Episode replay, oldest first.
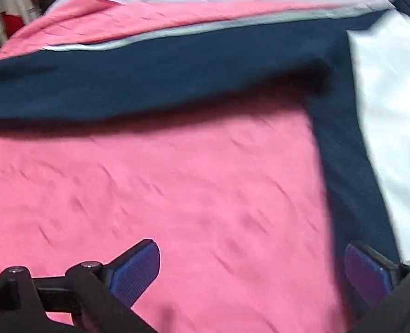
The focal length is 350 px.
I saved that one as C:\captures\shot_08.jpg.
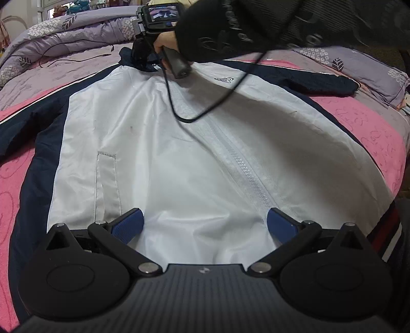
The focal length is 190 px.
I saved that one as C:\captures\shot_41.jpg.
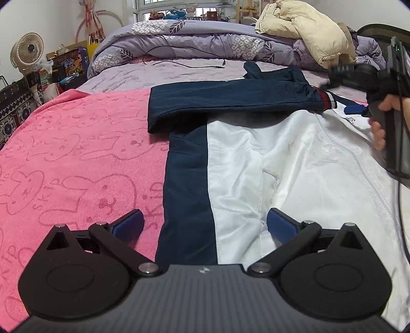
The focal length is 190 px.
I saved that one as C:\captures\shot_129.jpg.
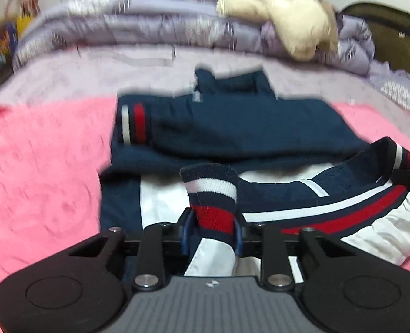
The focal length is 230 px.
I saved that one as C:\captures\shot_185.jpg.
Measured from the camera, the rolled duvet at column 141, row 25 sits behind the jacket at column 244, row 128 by 41.1 cm.
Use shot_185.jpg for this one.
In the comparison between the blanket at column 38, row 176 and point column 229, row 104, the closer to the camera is the blanket at column 38, row 176.
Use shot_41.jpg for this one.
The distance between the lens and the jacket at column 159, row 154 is 16.1 cm.
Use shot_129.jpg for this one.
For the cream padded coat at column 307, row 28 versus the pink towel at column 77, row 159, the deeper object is the cream padded coat.
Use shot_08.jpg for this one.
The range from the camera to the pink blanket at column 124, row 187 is 25.3 cm.
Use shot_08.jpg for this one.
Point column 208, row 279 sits 19.8 cm from the camera.
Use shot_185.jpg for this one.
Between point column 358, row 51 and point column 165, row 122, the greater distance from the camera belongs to point column 358, row 51.
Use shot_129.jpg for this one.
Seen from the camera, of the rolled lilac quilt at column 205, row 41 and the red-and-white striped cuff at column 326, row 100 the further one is the rolled lilac quilt.
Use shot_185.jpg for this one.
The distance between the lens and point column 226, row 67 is 65.6 cm.
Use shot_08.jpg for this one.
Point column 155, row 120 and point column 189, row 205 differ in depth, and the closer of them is point column 189, row 205.
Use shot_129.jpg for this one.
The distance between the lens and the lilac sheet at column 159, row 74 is 58.2 cm.
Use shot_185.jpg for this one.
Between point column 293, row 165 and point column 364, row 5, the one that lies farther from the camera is point column 364, row 5.
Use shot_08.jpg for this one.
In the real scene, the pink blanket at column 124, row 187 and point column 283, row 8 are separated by 34.5 cm, point to point.
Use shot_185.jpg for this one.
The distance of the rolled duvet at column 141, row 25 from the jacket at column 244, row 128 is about 69.9 cm.
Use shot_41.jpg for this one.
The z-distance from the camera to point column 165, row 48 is 28.4 cm.
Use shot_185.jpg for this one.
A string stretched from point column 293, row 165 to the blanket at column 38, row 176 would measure 33.5 cm.
